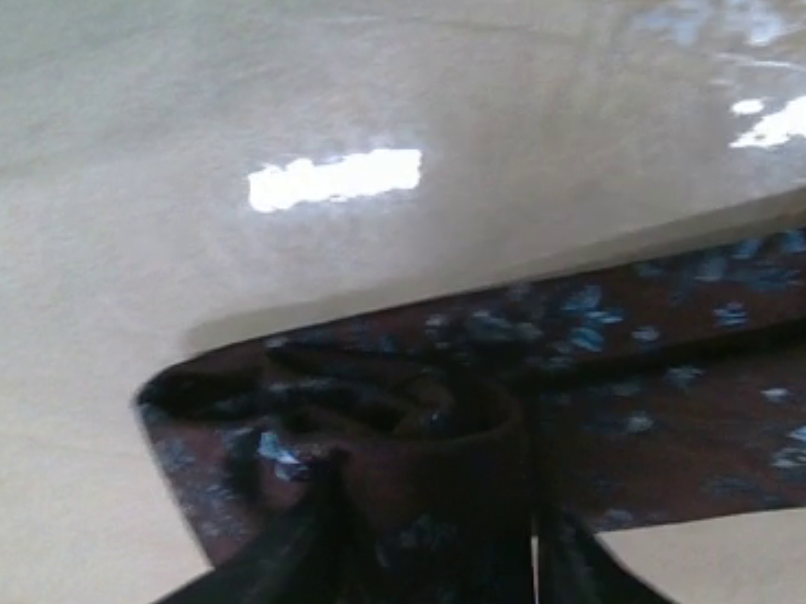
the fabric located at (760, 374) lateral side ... right
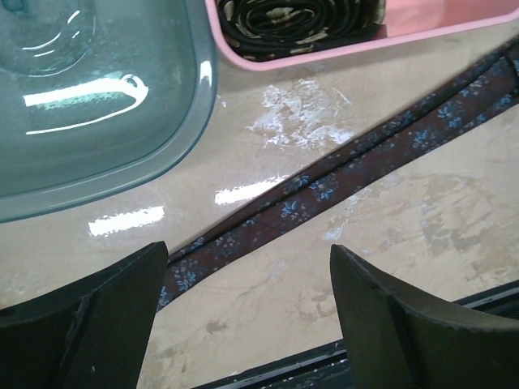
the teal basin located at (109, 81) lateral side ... left
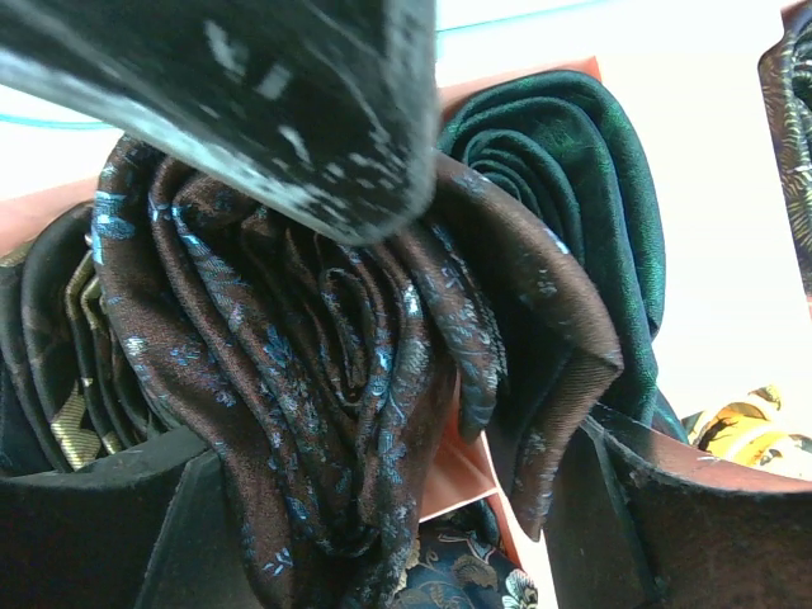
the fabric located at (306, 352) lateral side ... left
